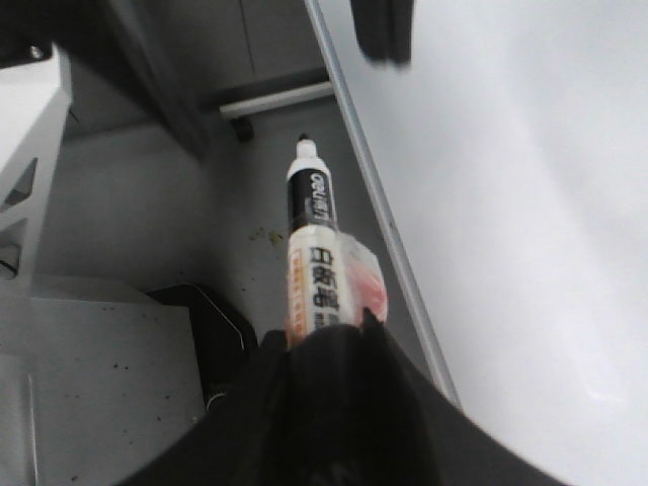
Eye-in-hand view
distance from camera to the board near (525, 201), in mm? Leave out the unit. 324
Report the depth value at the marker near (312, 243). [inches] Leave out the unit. 5
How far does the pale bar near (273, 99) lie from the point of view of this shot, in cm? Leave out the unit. 127
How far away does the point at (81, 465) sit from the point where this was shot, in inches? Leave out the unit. 21
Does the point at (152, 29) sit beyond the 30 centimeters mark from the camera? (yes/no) no
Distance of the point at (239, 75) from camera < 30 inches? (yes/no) no
